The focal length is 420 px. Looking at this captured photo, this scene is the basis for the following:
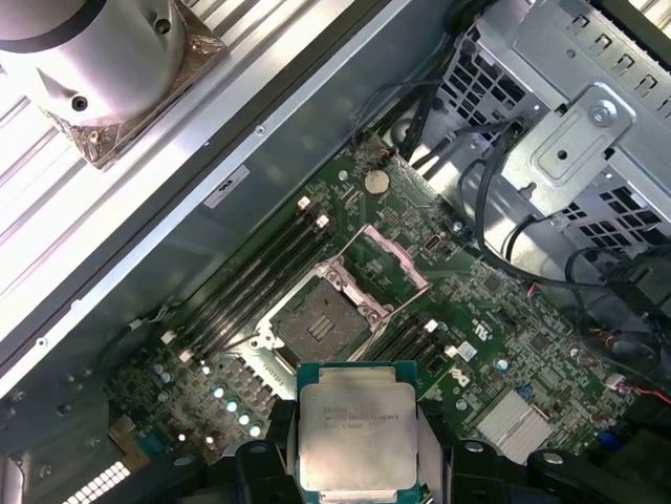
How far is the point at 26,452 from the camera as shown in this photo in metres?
0.210

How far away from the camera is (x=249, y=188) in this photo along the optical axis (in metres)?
0.255

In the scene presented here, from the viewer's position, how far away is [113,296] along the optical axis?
22.4 cm

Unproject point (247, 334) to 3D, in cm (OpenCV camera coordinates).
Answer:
(-6.7, 6.2, 33.1)

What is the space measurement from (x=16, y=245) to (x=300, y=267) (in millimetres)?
257

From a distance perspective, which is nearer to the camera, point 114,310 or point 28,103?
point 114,310

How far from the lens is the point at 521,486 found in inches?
3.98

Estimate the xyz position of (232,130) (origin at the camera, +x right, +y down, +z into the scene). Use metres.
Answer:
(-0.046, -0.058, 0.190)

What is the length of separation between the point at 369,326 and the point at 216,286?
12.6cm

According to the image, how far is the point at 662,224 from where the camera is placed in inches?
10.24

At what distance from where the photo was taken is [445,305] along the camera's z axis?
0.331 m

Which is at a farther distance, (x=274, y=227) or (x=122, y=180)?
(x=122, y=180)

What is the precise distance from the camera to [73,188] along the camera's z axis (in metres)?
0.368

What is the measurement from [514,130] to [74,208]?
14.37 inches

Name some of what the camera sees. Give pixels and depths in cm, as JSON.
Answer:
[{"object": "cpu cover", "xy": [384, 258], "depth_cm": 33.4}]

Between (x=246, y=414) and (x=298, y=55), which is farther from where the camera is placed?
(x=246, y=414)

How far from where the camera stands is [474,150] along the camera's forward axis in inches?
13.89

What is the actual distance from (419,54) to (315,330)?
0.737 ft
